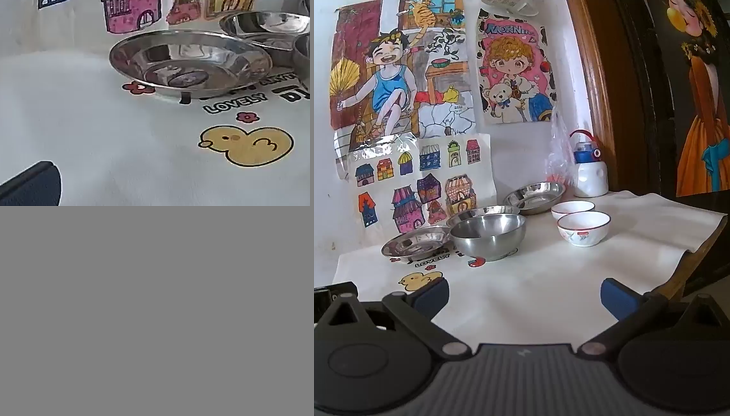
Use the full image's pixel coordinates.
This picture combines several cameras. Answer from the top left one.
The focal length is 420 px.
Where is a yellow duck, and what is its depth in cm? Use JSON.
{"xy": [247, 144], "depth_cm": 31.4}
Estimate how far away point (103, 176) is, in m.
0.266
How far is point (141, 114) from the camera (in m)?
0.351
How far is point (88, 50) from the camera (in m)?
0.479
